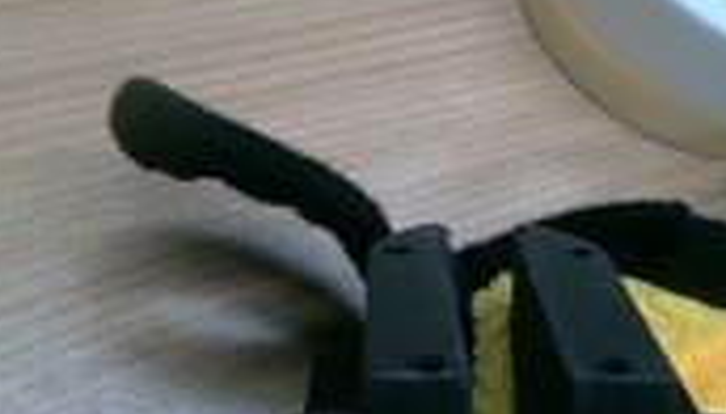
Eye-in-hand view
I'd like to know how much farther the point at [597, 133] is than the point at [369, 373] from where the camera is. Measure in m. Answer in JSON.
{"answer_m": 0.084}
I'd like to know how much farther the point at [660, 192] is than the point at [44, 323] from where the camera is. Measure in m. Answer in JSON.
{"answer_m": 0.047}
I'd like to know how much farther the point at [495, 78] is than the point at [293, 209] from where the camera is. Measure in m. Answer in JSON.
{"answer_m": 0.047}
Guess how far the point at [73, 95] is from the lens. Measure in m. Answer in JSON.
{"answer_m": 0.132}
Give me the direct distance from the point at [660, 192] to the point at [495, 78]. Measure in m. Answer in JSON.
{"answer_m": 0.035}
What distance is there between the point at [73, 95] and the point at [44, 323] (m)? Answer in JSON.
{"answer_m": 0.037}
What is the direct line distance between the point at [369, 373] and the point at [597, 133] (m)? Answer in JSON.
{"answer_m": 0.097}
